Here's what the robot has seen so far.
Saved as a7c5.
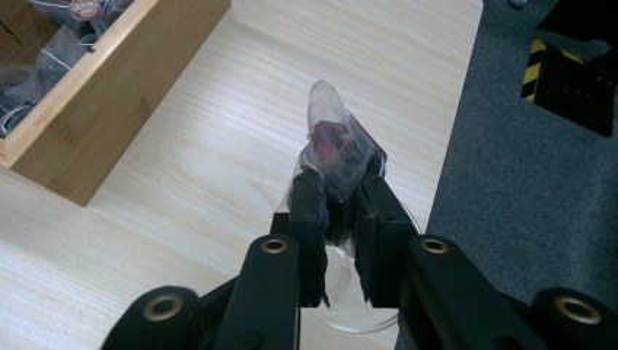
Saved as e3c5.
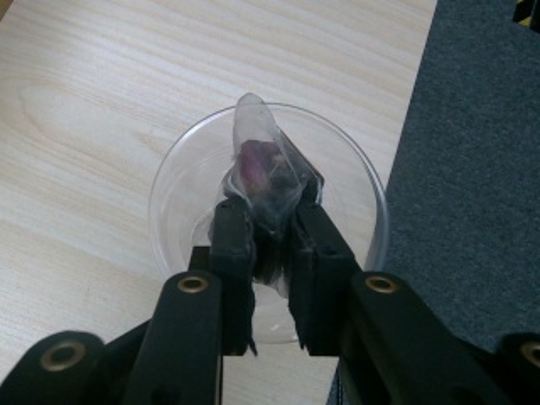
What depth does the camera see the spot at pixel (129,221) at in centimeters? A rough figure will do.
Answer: about 19 cm
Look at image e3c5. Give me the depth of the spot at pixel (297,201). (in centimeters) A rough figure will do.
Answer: about 10 cm
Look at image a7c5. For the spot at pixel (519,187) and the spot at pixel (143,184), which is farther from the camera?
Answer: the spot at pixel (519,187)
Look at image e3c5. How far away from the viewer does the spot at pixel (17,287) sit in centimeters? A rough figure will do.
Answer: about 17 cm
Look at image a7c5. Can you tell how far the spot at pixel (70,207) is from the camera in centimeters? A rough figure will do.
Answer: about 22 cm
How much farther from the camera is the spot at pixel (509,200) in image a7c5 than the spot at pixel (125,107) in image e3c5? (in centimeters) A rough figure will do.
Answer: 89 cm
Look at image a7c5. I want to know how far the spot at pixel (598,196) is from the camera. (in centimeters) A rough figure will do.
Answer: about 116 cm
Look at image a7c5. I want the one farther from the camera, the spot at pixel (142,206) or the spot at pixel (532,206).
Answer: the spot at pixel (532,206)
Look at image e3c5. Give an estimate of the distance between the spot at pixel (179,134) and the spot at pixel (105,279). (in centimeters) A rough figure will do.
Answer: about 9 cm
